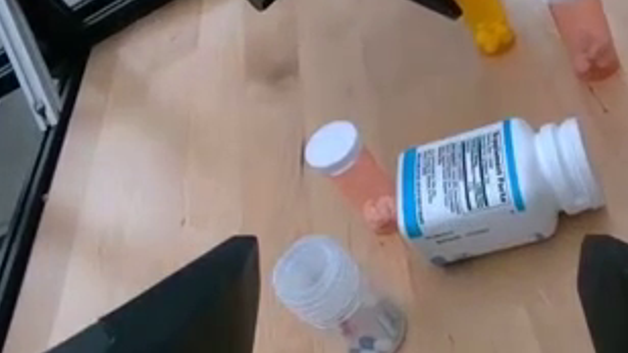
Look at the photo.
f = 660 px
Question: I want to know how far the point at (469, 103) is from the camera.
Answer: 14.1 inches.

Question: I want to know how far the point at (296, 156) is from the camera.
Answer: 16.1 inches.

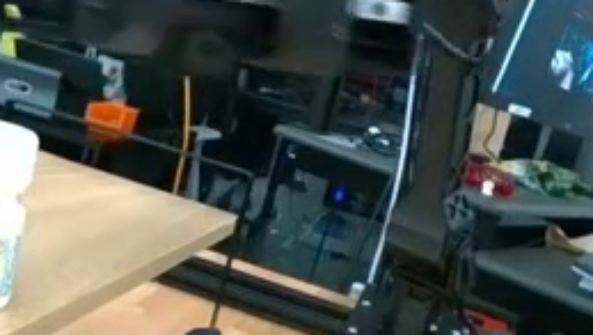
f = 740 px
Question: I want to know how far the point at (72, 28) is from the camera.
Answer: 12.1 inches.

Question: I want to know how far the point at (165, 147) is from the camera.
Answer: 96.3 inches.

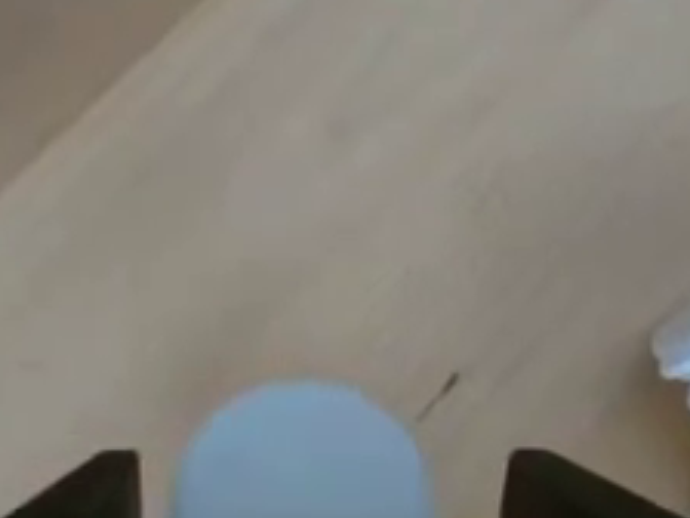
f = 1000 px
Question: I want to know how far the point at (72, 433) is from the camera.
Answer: 6.0 inches.

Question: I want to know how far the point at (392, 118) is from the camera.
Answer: 6.5 inches.

